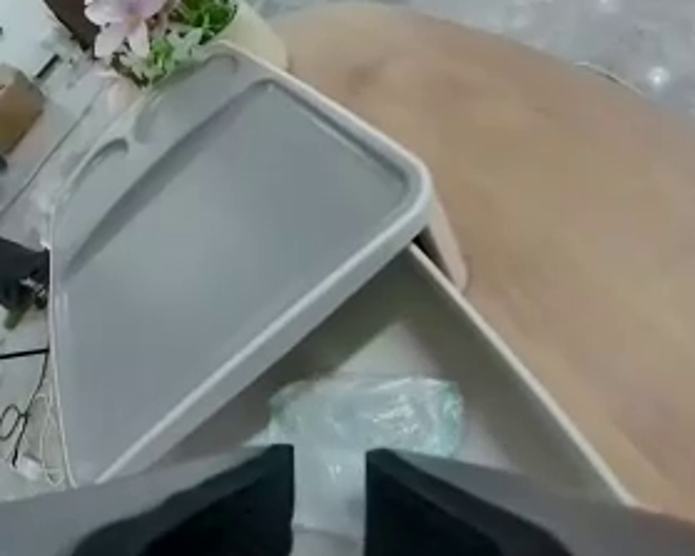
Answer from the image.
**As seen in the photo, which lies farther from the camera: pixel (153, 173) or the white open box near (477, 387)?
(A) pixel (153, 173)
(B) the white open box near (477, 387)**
A

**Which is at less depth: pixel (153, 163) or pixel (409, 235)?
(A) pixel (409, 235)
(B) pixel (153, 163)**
A

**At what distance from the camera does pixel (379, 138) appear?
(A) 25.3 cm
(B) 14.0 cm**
B

